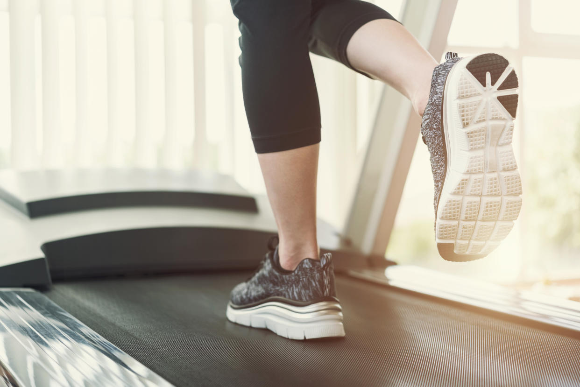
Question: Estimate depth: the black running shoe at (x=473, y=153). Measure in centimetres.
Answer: 96.1 cm

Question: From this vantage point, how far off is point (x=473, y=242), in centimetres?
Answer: 99.2 cm

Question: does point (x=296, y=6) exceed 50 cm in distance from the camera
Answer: yes

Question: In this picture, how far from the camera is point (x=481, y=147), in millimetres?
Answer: 963 mm

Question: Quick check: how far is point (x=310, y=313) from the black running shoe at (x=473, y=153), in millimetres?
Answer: 338 mm

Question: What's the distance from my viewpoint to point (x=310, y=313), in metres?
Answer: 1.115 m

